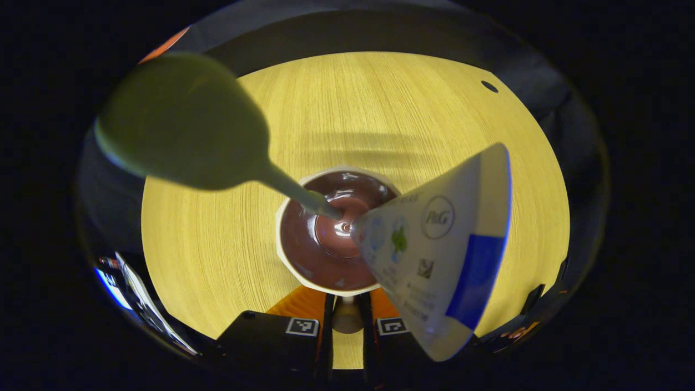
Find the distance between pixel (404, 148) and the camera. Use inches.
10.7
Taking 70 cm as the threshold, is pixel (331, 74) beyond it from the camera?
no
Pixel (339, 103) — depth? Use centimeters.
30.9
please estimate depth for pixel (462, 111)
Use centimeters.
31.6
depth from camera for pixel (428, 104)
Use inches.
12.3
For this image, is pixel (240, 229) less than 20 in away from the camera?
yes
